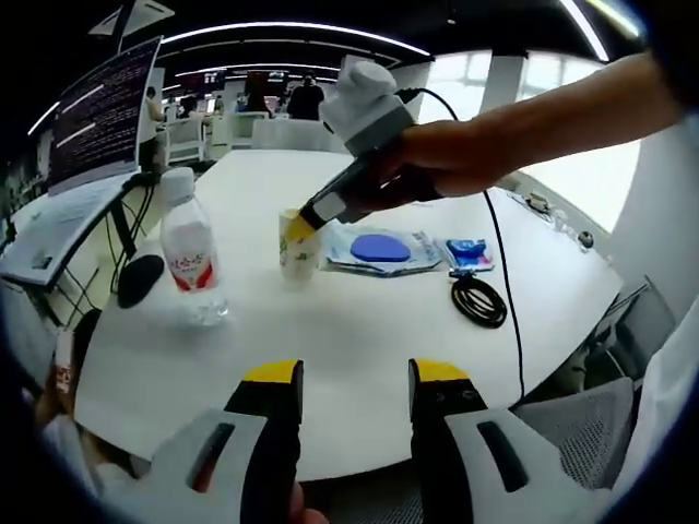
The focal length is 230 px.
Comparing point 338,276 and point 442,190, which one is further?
point 338,276

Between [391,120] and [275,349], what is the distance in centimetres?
24.9

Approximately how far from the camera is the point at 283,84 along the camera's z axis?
2.467 meters

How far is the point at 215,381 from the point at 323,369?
4.55 inches

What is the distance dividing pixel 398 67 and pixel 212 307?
6.636 metres

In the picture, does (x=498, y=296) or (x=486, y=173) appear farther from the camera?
(x=498, y=296)

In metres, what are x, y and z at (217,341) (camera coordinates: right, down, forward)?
(-0.154, 0.091, 0.213)

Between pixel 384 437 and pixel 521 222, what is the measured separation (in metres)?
1.043

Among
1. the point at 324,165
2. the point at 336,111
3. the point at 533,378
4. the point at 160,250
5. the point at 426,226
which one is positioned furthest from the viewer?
the point at 324,165

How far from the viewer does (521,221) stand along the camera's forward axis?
851mm

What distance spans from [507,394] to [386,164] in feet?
0.996

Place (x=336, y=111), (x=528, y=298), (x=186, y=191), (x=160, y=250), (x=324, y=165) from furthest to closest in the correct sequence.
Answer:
(x=324, y=165), (x=528, y=298), (x=160, y=250), (x=336, y=111), (x=186, y=191)

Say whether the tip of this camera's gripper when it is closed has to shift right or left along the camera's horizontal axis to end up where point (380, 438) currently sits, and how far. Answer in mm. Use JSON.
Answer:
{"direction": "right", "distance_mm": 25}

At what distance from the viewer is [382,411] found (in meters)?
0.191

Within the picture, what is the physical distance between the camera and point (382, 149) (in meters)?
0.173

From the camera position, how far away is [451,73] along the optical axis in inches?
111.76

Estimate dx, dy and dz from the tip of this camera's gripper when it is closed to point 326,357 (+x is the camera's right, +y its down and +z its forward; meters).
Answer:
(-0.030, 0.054, 0.107)

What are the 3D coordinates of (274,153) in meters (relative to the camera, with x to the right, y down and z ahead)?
(-0.370, -0.486, 0.925)

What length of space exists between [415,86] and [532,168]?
3.440 meters

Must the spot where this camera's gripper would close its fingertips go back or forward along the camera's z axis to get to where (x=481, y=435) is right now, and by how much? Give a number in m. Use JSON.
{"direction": "back", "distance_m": 0.077}

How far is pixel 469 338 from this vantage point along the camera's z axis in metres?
0.283

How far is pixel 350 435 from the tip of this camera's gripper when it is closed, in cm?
11.6

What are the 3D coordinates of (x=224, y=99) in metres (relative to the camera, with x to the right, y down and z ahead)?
(-2.036, -2.481, 2.488)

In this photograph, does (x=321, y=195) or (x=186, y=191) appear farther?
(x=321, y=195)

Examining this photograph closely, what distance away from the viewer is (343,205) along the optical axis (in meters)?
0.198

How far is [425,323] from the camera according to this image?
295 mm

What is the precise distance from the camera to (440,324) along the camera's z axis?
0.297 m
